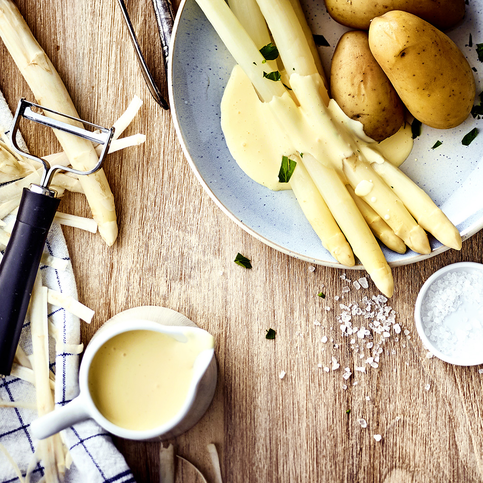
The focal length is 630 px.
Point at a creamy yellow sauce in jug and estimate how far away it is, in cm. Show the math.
Position in the image: (143, 377)
Endpoints: (95, 404), (212, 337)
Size in pixels = √((212 − 95)² + (404 − 337)²) = 135 px
Real size ≈ 9.3 cm
Distance = focal length × real size / size in pixels = 630 × 9.3 / 135 = 43.4 cm
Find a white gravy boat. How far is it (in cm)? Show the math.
Position in the image: (127, 324)
Endpoints: (31, 430), (209, 336)
Size in pixels = √((209 − 31)² + (430 − 336)²) = 201 px
Real size ≈ 13.9 cm
Distance = focal length × real size / size in pixels = 630 × 13.9 / 201 = 43.6 cm
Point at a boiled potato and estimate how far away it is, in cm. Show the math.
Position in the image: (423, 68)
Endpoints: (381, 16), (463, 120)
Size in pixels = √((463 − 381)² + (120 − 16)²) = 132 px
Real size ≈ 9.0 cm
Distance = focal length × real size / size in pixels = 630 × 9.0 / 132 = 43.0 cm
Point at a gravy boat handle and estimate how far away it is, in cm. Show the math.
Position in the image: (59, 418)
Endpoints: (31, 434), (85, 405)
Size in pixels = √((85 − 31)² + (434 − 405)²) = 61 px
Real size ≈ 4.3 cm
Distance = focal length × real size / size in pixels = 630 × 4.3 / 61 = 44.4 cm
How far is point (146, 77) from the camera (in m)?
0.488
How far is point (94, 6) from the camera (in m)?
0.506
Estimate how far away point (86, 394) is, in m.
0.433
